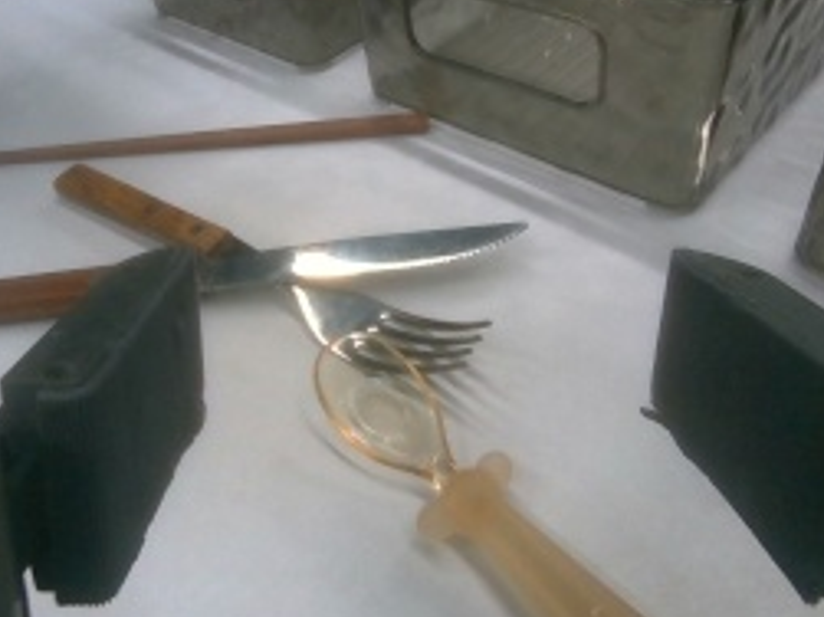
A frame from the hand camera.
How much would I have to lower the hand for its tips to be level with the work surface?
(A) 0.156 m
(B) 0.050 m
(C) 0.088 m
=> C
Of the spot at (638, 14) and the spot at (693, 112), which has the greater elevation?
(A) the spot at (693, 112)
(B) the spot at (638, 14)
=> B
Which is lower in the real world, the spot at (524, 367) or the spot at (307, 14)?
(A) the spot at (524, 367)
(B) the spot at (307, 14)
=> A
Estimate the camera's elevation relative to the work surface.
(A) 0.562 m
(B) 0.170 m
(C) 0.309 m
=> B
